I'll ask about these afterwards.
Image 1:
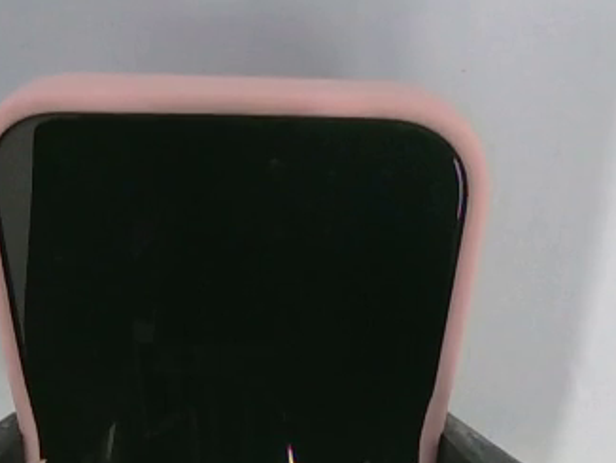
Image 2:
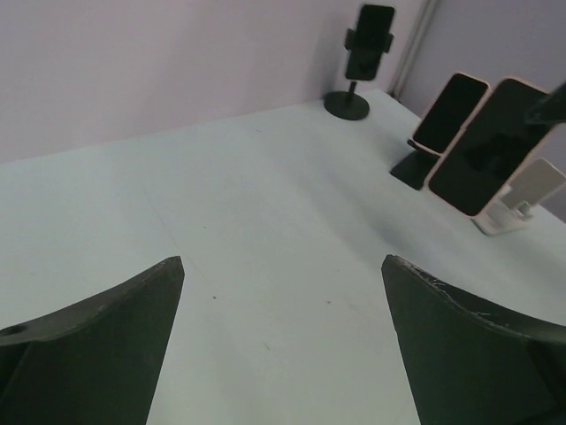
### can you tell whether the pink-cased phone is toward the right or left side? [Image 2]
Right.

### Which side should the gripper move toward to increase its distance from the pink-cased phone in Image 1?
Right.

